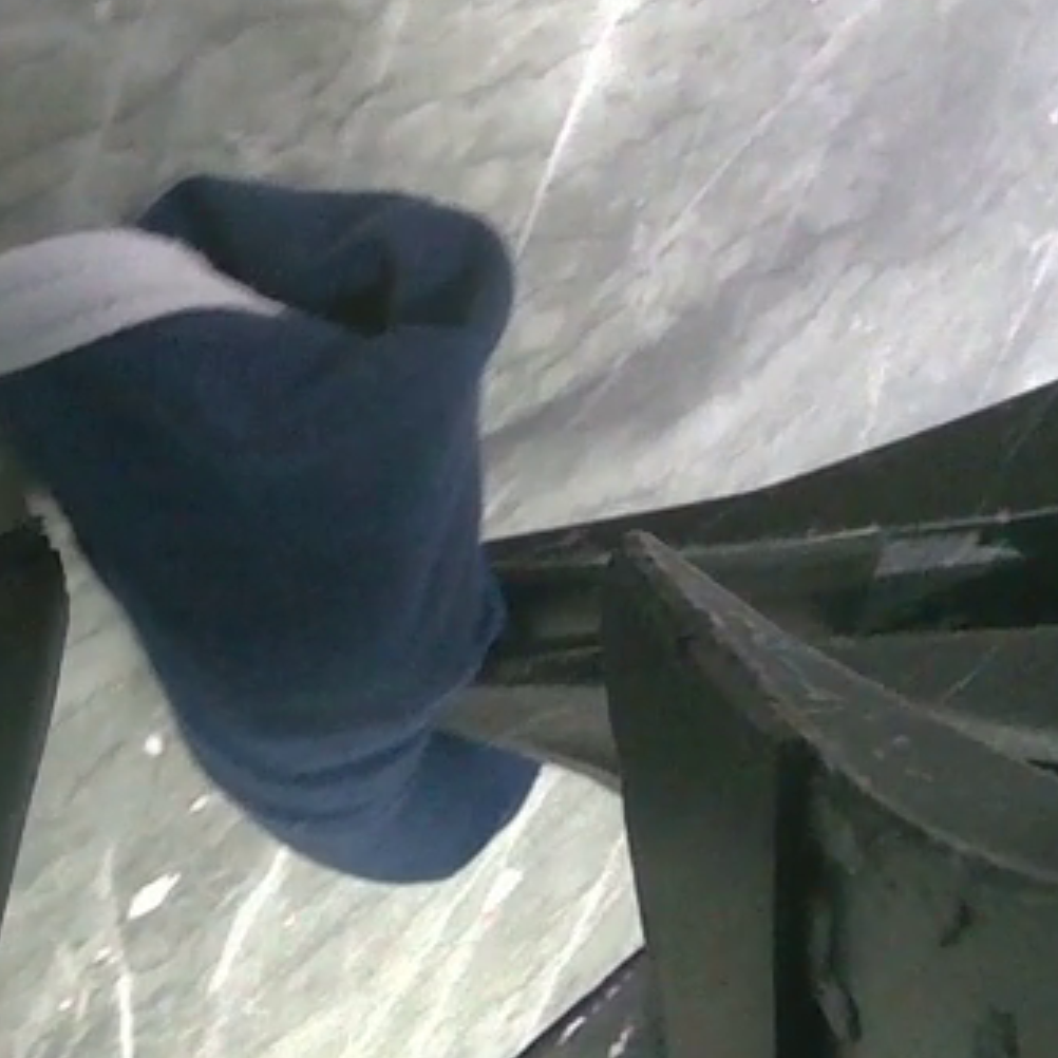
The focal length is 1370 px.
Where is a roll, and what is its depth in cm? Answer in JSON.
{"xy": [286, 479], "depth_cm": 13.0}
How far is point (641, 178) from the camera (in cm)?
20.6
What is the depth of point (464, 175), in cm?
17.6
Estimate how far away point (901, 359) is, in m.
0.31
